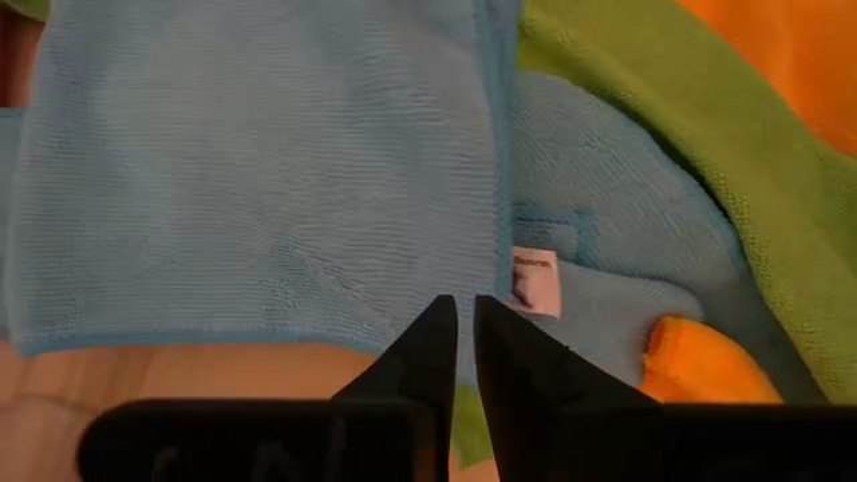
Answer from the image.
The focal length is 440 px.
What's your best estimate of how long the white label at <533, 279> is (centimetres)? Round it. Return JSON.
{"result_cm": 2}
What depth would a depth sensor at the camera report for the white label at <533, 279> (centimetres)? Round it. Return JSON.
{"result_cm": 14}
